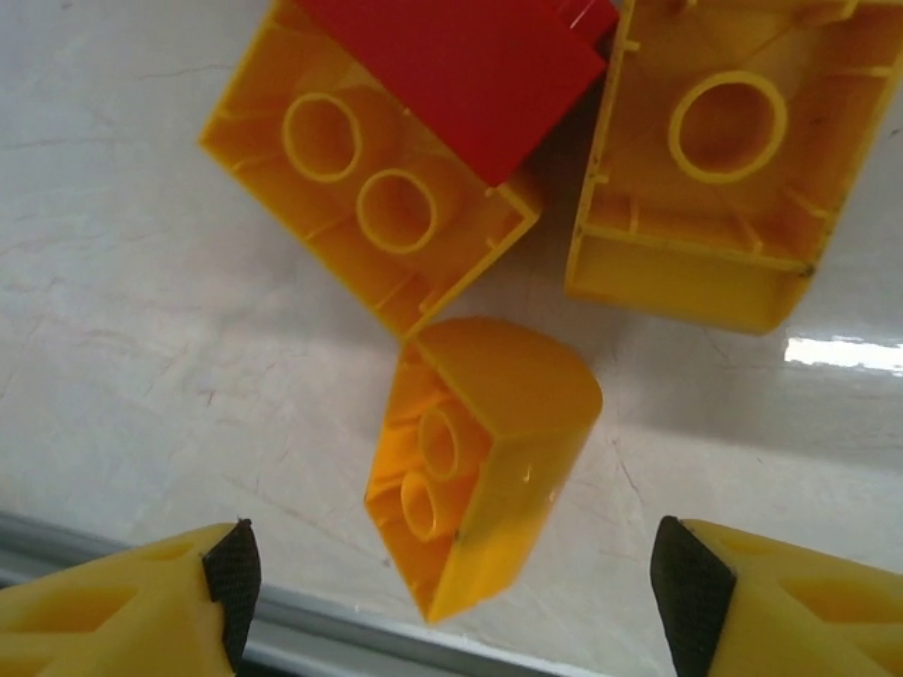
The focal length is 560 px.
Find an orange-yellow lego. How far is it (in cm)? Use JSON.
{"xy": [494, 405], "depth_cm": 8.6}
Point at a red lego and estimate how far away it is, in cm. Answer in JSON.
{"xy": [490, 71], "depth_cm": 6.5}
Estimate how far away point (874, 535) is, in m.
0.109
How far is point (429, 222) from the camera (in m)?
0.093
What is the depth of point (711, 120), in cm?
7.4
